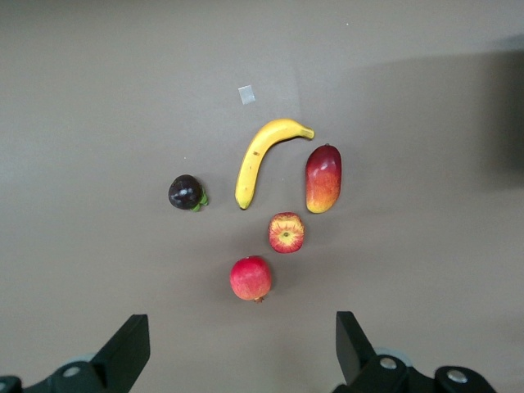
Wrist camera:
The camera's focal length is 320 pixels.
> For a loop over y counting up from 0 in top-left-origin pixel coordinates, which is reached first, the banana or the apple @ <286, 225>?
the banana
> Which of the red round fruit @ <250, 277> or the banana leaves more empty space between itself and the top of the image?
the red round fruit
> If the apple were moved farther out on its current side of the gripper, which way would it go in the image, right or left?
right
